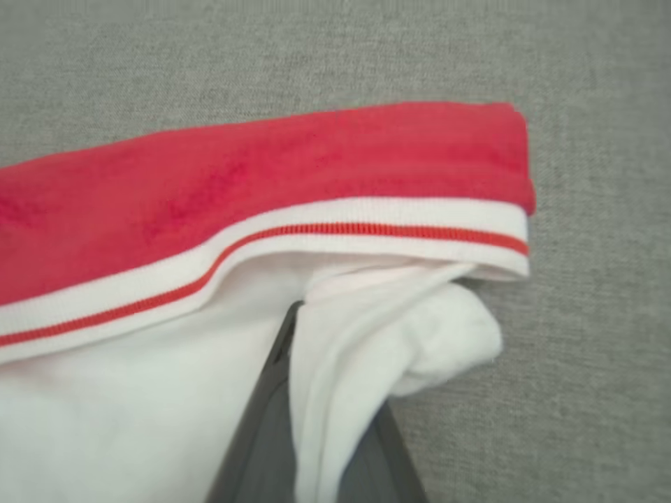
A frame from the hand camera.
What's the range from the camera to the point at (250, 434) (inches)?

2.3in

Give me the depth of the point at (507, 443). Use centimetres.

8.3cm

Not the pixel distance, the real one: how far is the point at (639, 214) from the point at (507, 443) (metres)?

0.072m

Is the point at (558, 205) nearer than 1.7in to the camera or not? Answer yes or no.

No

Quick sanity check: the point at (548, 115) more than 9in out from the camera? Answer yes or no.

No

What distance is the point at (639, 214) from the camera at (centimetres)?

9.8cm

